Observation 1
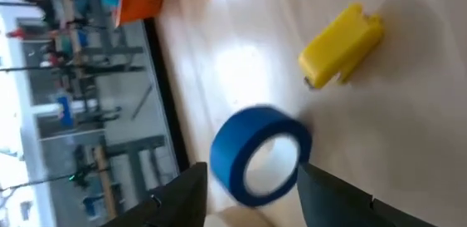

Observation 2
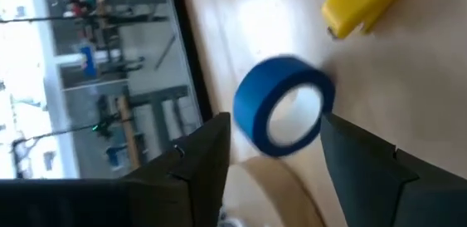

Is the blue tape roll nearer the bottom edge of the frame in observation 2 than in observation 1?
no

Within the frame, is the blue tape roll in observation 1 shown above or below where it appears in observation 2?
below

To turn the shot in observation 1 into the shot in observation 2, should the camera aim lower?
yes

